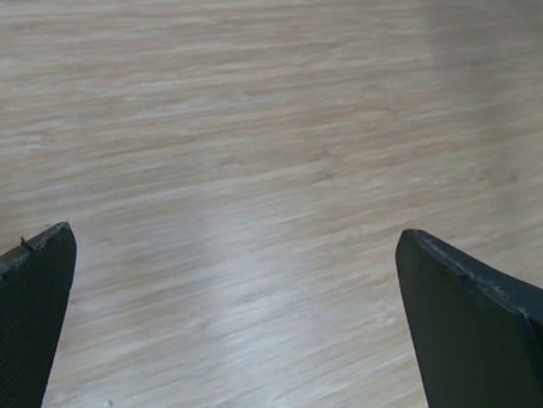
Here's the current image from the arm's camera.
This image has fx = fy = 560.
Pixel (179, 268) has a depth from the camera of 10 inches.
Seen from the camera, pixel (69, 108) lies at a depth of 10 inches.
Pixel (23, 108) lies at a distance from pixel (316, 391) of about 8 inches.
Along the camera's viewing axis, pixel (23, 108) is 9 inches out.
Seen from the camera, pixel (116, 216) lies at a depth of 10 inches.
